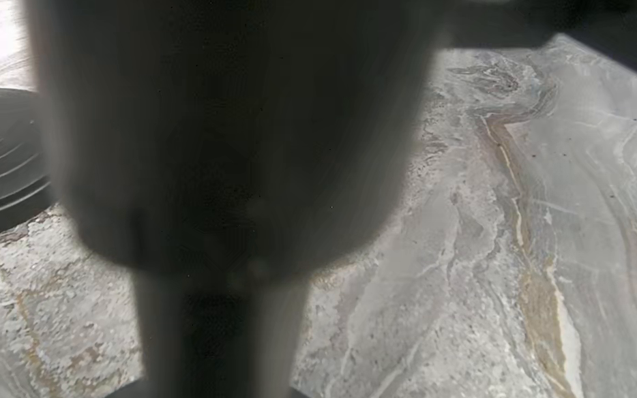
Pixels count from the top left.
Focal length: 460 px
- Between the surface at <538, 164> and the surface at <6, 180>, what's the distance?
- It's about 29 centimetres.
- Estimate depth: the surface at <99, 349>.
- 15 centimetres from the camera.
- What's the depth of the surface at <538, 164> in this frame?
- I'd say 30 centimetres.
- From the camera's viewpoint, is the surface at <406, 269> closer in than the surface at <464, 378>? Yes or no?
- no
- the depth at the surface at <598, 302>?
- 22 centimetres or so.
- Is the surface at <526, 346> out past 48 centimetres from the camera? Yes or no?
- no
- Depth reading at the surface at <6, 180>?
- Roughly 19 centimetres.
